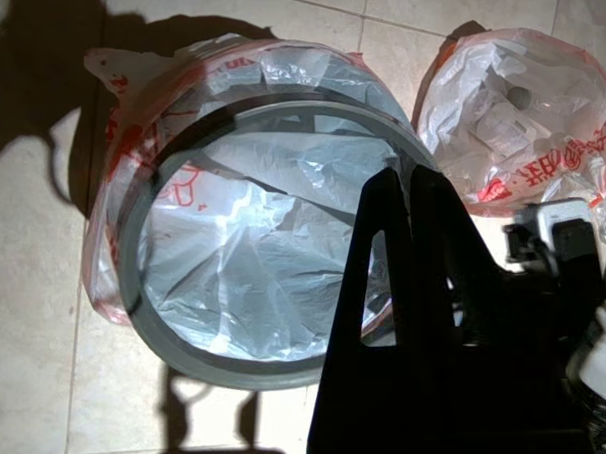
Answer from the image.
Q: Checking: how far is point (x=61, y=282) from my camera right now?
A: Maybe 67 centimeters.
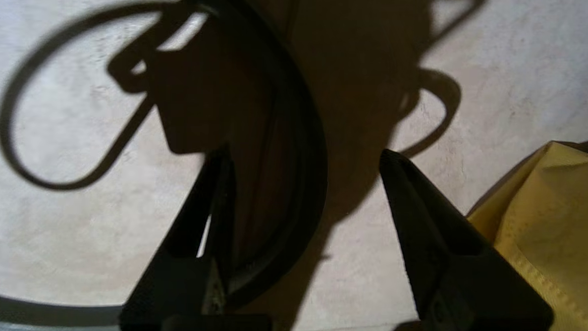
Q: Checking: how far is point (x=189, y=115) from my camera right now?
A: Maybe 15 centimeters.
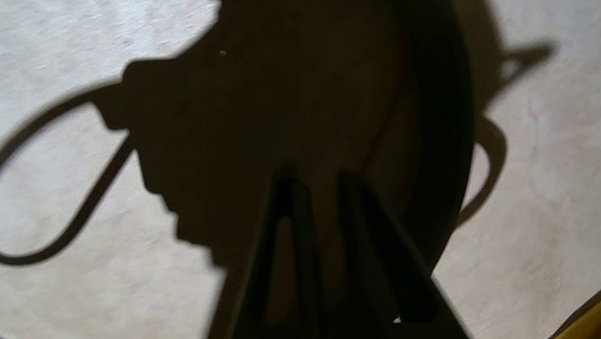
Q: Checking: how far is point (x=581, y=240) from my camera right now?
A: Maybe 24 centimeters.
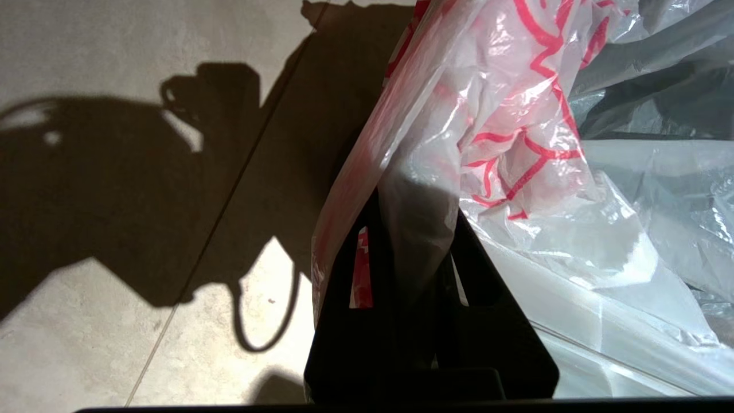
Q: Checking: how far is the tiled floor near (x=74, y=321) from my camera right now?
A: Maybe 33 centimeters.
